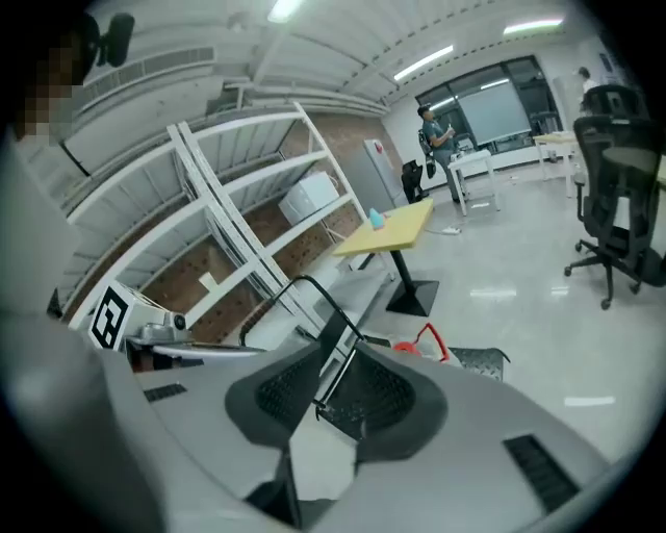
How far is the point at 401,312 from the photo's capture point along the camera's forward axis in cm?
127.1

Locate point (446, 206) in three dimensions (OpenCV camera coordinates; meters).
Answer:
(2.104, -1.157, 2.515)

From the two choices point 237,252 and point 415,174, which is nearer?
point 237,252

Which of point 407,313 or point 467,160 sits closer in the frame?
point 407,313

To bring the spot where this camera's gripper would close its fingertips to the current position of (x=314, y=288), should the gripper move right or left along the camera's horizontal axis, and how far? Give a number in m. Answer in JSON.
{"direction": "left", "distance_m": 0.156}

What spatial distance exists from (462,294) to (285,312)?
4.514 ft

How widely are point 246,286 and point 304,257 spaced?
695 mm

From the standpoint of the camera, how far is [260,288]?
1.33 meters

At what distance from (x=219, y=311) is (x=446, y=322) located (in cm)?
184.2

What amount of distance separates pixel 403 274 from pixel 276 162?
1782 mm

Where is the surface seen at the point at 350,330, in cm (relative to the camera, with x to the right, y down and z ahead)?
(10.9, 52.8, 123.5)

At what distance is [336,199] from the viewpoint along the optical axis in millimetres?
1234

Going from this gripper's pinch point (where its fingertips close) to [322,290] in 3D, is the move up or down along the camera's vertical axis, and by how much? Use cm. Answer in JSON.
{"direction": "down", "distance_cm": 8.3}

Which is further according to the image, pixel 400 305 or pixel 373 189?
pixel 373 189

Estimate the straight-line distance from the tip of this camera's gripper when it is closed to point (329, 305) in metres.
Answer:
1.53

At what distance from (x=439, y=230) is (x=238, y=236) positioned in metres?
2.41

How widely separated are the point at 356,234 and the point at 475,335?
43.89 inches

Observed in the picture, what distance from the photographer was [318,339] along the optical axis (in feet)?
2.54

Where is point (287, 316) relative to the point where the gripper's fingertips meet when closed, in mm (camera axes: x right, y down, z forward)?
(-314, 274, 857)

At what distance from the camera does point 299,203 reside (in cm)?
116.1

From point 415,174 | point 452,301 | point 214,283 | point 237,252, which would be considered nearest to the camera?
point 214,283

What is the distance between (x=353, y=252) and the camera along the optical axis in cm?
98.3

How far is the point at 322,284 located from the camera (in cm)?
110.4

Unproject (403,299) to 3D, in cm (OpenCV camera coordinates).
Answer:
(60.4, 29.5, 134.3)

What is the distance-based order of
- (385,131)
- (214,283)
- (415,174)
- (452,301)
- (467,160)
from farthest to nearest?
(385,131)
(415,174)
(467,160)
(452,301)
(214,283)

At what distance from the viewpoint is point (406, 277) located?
1.21m

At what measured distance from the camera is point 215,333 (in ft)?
3.61
